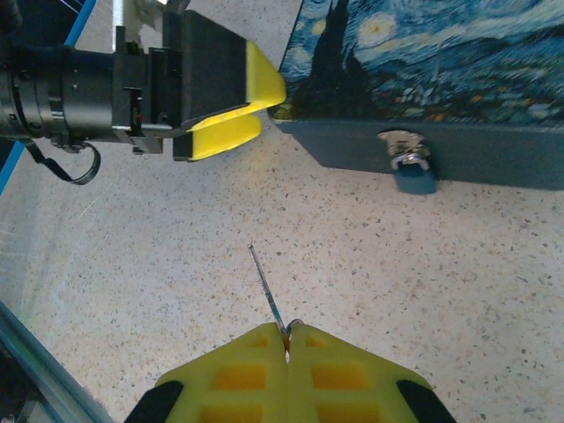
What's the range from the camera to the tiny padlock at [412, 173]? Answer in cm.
20.6 centimeters.
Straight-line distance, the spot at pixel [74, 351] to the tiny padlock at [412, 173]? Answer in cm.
37.7 centimeters.
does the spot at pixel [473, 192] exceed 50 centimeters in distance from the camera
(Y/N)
N.
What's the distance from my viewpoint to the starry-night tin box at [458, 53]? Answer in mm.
168 millimeters.
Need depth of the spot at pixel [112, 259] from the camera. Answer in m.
0.376 meters.
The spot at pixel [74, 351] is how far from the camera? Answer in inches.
14.2 inches.
